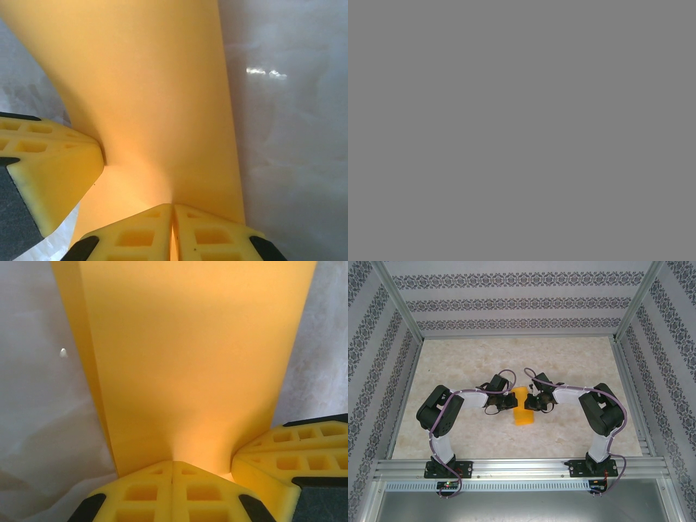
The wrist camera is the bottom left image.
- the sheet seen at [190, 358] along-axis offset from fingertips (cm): 1.2
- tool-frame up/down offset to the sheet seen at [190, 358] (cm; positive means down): -4.7
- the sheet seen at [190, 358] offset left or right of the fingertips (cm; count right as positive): 0.7
